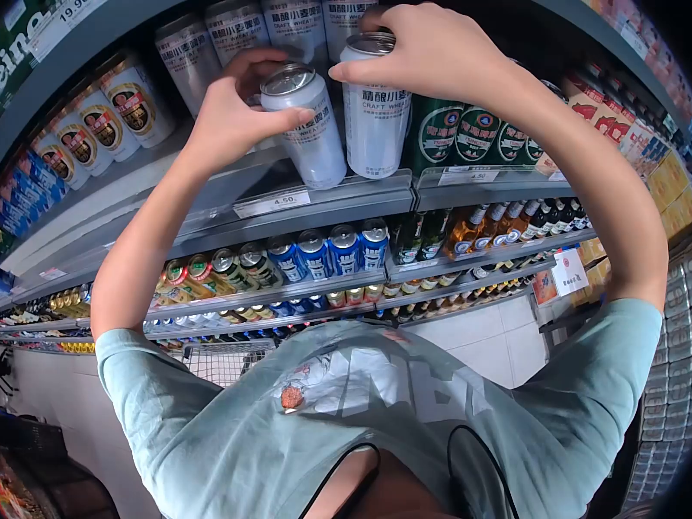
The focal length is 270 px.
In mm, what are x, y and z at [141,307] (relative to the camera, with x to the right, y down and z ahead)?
(-232, 53, 233)

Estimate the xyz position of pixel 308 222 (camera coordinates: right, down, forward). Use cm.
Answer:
(-5.2, -5.1, 36.2)

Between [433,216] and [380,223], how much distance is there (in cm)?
11.2

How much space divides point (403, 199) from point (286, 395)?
0.29 m

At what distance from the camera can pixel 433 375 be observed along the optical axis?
27.5 centimetres

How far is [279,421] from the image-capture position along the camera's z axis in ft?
0.70

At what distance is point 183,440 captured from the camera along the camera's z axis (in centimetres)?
16.5

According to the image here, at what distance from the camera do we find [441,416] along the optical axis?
20.1cm

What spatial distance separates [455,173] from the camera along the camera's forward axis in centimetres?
33.4

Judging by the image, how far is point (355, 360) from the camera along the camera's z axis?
0.32 metres

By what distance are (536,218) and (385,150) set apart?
584mm

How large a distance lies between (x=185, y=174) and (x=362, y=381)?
0.28m

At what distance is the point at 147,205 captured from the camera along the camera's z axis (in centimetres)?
19.2

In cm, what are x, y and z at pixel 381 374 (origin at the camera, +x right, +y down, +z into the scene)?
(4.1, 13.0, 27.8)

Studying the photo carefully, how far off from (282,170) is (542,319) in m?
1.76

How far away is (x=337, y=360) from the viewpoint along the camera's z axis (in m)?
0.31

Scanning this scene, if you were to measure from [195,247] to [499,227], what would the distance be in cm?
67.6

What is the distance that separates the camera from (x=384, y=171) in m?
0.29
